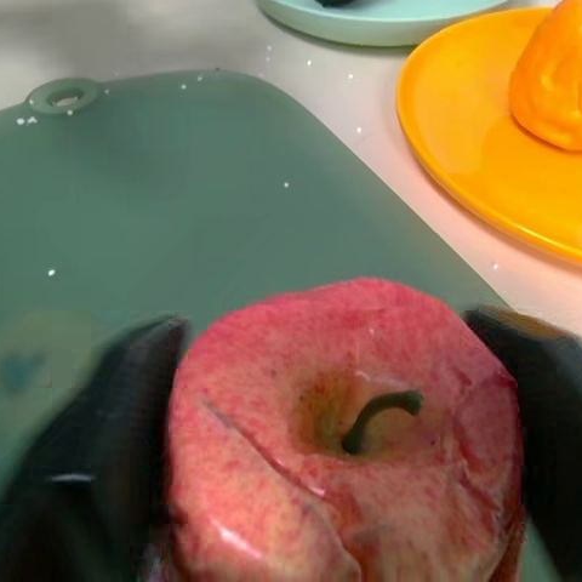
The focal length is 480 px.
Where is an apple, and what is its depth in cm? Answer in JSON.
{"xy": [346, 437], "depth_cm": 7.2}
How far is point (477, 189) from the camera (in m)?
0.202
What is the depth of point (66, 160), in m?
0.214
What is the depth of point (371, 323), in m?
0.079
